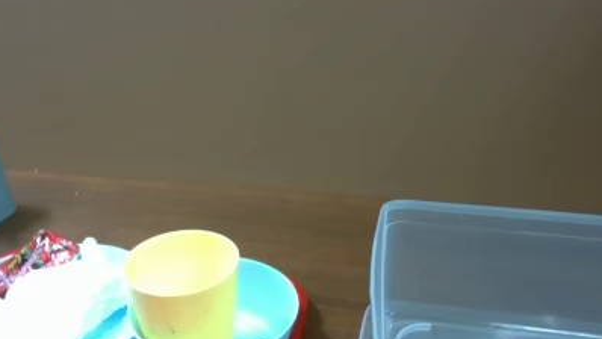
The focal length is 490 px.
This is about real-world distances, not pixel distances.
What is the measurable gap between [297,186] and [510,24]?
0.997 feet

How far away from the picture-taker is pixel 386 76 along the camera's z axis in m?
0.578

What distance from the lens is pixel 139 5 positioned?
592 mm

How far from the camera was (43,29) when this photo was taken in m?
0.619

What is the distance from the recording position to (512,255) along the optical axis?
0.367 metres

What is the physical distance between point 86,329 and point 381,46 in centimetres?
41.8

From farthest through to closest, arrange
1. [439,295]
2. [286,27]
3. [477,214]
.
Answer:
1. [286,27]
2. [439,295]
3. [477,214]

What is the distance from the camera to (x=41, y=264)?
422 millimetres

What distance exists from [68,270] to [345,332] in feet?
0.778

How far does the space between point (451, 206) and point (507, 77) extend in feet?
0.852

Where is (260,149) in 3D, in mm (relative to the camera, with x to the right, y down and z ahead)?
(-52, -25, 632)

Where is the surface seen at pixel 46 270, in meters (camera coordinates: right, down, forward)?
(-0.212, 0.083, 0.391)

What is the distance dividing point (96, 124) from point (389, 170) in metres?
0.393

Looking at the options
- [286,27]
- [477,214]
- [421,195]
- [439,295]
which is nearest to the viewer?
[477,214]

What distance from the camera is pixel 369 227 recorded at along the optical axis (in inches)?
21.76

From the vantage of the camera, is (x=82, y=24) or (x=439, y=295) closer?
(x=439, y=295)

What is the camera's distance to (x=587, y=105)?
1.825 feet

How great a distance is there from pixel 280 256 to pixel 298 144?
0.176 metres

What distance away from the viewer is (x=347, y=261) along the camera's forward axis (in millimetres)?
487

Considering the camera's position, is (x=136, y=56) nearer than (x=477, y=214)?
No

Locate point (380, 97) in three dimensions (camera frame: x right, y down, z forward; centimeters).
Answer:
(9.2, -8.3, 58.7)

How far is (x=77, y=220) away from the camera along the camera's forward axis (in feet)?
1.823

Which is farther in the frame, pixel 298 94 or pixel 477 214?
pixel 298 94
